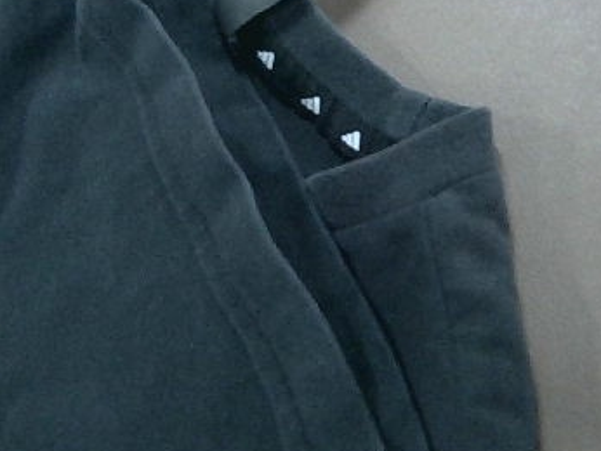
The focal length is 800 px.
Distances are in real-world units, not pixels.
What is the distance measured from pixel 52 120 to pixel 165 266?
0.209 feet

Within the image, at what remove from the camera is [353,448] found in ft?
0.56

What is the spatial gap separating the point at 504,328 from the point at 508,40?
77 mm

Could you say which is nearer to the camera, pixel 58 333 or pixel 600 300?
pixel 600 300

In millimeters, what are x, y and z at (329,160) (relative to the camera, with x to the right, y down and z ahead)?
(7, -17, 205)

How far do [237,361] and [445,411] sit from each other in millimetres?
51

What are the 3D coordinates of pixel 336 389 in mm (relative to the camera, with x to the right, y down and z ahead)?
(8, 35, 175)

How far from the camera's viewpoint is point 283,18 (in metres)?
0.22

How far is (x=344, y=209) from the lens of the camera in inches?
7.42

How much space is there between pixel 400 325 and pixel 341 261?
21 millimetres

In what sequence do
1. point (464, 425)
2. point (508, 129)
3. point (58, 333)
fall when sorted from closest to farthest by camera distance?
point (464, 425)
point (508, 129)
point (58, 333)

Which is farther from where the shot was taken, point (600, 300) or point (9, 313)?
point (9, 313)

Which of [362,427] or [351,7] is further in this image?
[351,7]

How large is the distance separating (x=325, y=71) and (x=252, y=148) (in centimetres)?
2.8

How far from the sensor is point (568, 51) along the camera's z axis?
0.19 m

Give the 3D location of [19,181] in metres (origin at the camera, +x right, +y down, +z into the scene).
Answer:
(-0.079, -0.013, 0.234)

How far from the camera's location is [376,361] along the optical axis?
0.18 meters

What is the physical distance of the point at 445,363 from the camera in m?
0.17

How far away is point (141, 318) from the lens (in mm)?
204

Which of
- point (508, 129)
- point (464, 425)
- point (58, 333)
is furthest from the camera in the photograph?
point (58, 333)

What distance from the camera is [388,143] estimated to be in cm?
19.4

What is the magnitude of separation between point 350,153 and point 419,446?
0.07m

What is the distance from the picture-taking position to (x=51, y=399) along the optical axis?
0.679 ft
